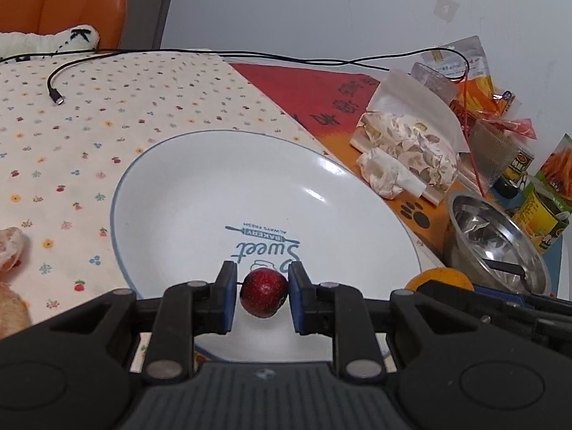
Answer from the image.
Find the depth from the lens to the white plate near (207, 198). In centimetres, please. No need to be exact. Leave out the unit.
25
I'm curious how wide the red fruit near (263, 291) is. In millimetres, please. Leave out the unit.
19
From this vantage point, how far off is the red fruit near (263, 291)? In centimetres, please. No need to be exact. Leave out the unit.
14
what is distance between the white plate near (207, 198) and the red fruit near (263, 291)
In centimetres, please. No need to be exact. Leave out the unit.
12
